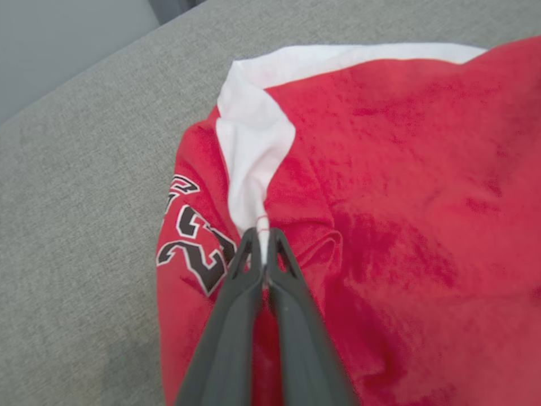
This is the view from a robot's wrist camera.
Along the camera's viewing axis, point (121,300) is 5 inches out.
In the real scene, point (74,240) and point (374,99) are separated by 7 inches, point to point.
In this image, the depth of point (374,99) is roughly 5 inches.
From the look of it, point (74,240) is 6 inches from the camera.
Checking point (61,149) against point (260,107), the one with less depth is point (260,107).
Seen from the camera, point (460,72) lies at a depth of 5 inches.
